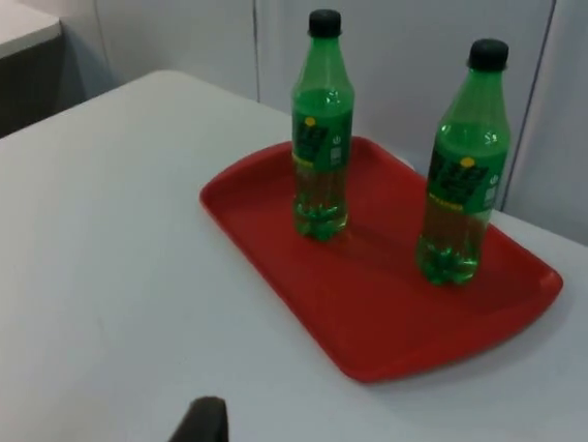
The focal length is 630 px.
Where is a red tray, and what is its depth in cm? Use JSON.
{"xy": [387, 325], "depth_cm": 60.5}
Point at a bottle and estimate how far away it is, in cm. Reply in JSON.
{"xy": [471, 144], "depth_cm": 53.8}
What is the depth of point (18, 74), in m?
1.33
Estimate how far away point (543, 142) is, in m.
0.69
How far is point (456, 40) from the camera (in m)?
0.70
